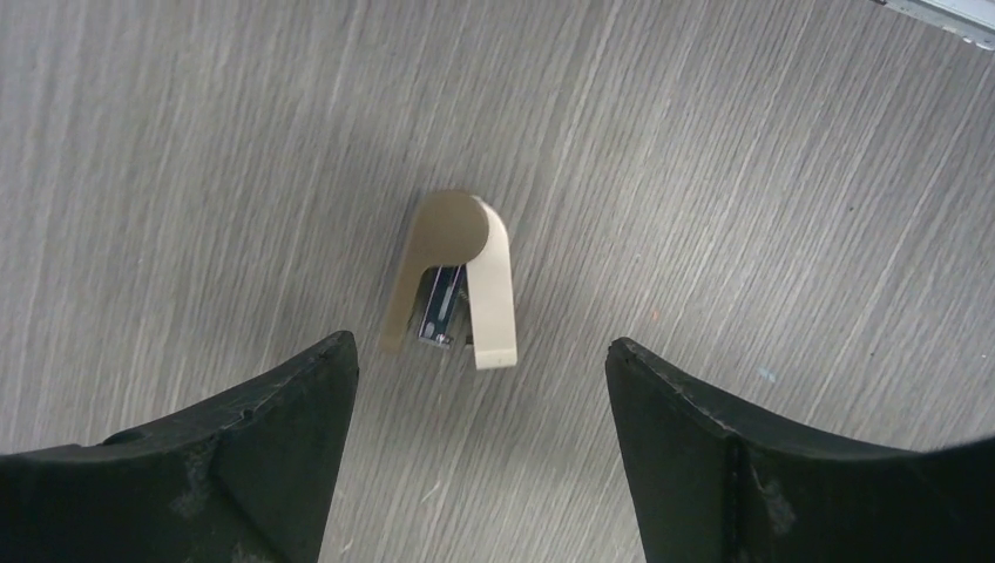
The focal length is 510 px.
Please report the distance between the fingertips and the small tan rounded block @ (458, 282). [m] -> Around 0.040 m
